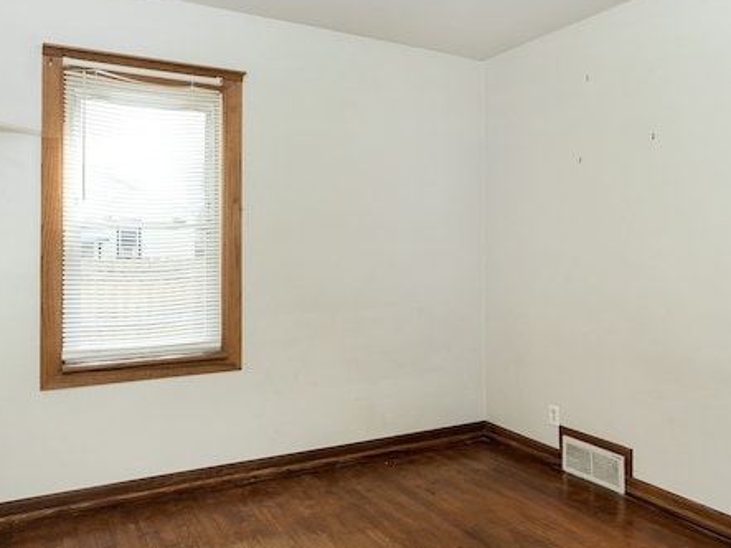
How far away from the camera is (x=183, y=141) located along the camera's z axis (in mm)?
3377

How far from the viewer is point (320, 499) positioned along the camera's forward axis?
3.34 meters

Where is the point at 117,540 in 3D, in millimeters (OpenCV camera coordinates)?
(-1175, 1264, 2854)

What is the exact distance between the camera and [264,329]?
3626mm

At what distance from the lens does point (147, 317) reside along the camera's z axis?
3325 millimetres

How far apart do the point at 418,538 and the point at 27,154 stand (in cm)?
272

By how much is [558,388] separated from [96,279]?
9.33 ft

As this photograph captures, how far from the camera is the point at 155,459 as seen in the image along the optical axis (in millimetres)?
3329

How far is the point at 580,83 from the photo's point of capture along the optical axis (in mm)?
3623

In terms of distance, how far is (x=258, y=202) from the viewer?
11.7 feet

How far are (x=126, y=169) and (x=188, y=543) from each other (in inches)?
76.7

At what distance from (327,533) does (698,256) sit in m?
2.32

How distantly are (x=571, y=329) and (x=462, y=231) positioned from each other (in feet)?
3.57

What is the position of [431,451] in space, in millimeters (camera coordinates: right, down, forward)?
(459, 1228, 4130)

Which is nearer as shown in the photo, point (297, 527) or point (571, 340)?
point (297, 527)

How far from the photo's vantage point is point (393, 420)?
4.10m

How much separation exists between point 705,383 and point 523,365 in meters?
1.28

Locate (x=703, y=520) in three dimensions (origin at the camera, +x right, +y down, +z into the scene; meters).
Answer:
(1.69, 1.23, 2.96)

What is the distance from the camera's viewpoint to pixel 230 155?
3487 mm
